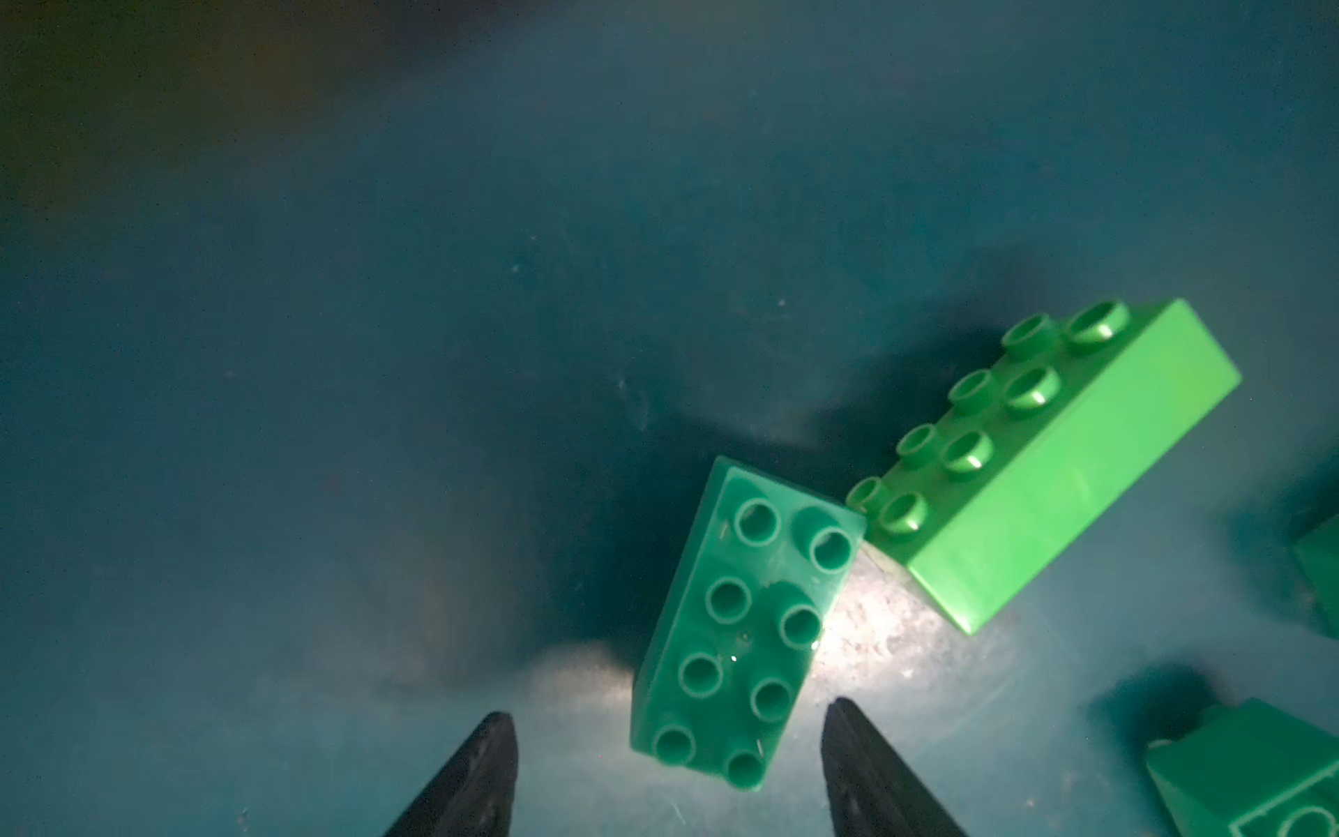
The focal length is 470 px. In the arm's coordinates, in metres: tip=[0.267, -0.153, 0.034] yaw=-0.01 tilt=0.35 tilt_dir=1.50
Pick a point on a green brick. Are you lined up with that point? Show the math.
Green brick: pixel (1099, 388)
Going straight down, the gripper lands at: (659, 691)
Error right in the image ≈ 0.080 m
Error up in the image ≈ 0.060 m
Image right, in the arm's axes = (cos(yaw), sin(yaw)) = (cos(-0.01), sin(-0.01)) = (1.000, -0.010)
Image up, in the arm's axes = (-sin(yaw), cos(yaw)) = (0.010, 1.000)
Move = error right × image right + error up × image up = 0.080 × (1.000, -0.010) + 0.060 × (0.010, 1.000) = (0.081, 0.059) m
New position = tip + move = (0.267, -0.153) + (0.081, 0.059) = (0.348, -0.094) m
Length of the move = √(0.081² + 0.059²) = 0.100 m
Lined up (within 0.02 m)? 0.100 ≥ 0.02, so no
